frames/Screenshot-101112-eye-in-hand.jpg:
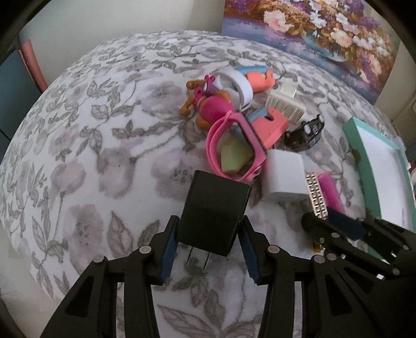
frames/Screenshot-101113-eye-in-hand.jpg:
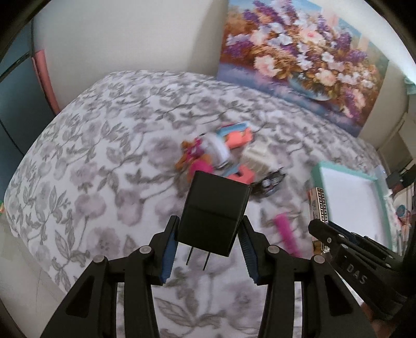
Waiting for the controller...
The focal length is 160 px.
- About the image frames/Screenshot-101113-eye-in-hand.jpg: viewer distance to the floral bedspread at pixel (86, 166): 24.7cm.
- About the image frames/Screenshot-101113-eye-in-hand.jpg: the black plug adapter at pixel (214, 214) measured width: 3.8cm.
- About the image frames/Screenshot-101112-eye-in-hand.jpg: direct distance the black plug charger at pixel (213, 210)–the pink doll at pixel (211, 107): 10.0cm.
